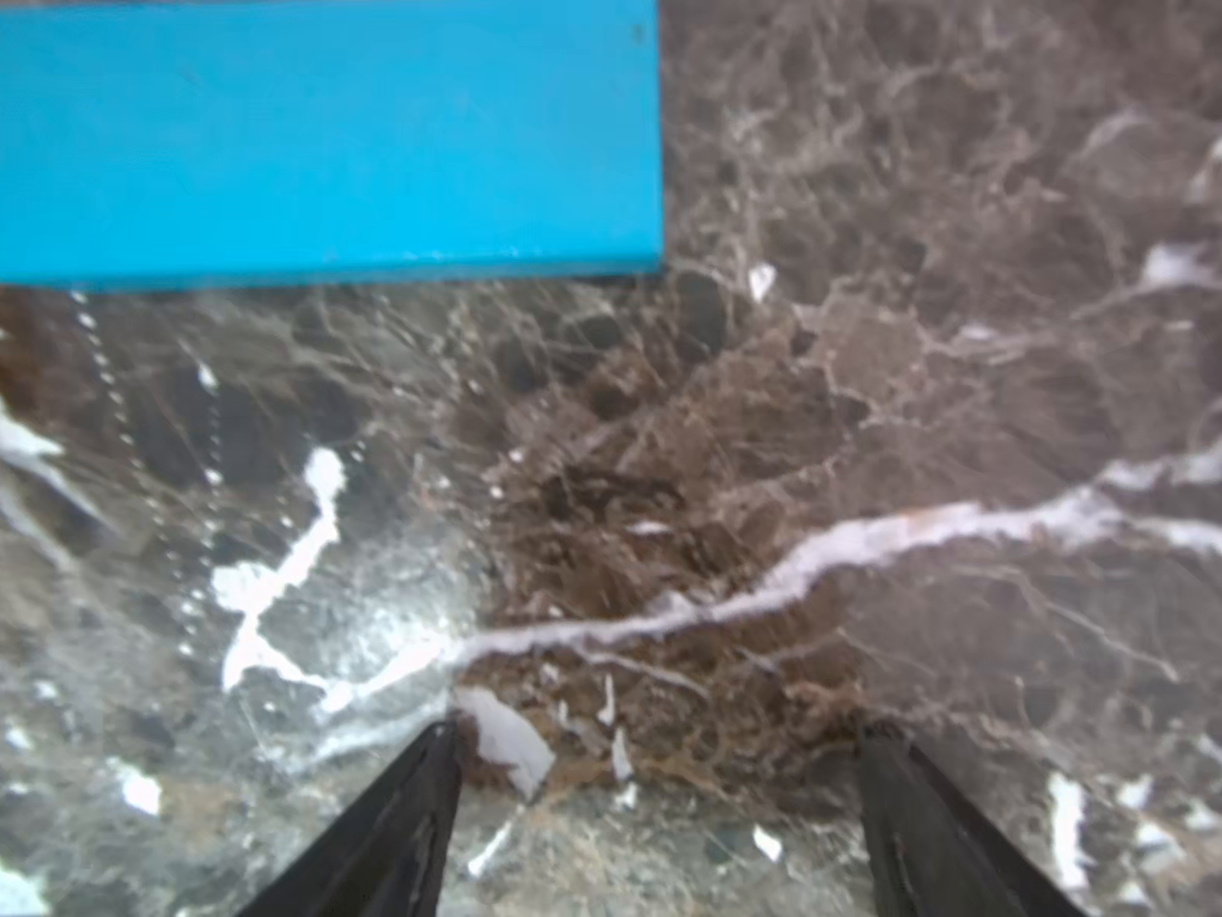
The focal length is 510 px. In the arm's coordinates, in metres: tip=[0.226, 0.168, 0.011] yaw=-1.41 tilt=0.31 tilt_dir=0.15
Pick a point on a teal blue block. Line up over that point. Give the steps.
Teal blue block: at (198, 144)
Where the gripper would land: (662, 742)
Error right in the image ≈ -0.058 m
Error up in the image ≈ 0.090 m
Image right, in the arm's axes = (cos(yaw), sin(yaw)) = (cos(-1.41), sin(-1.41)) = (0.160, -0.987)
Image up, in the arm's axes = (-sin(yaw), cos(yaw)) = (0.987, 0.160)
Move = error right × image right + error up × image up = -0.058 × (0.160, -0.987) + 0.090 × (0.987, 0.160) = (0.080, 0.072) m
New position = tip + move = (0.226, 0.168) + (0.080, 0.072) = (0.306, 0.240) m
Length of the move = √(0.080² + 0.072²) = 0.108 m
Lined up already (within 0.02 m)? 0.108 ≥ 0.02, so no
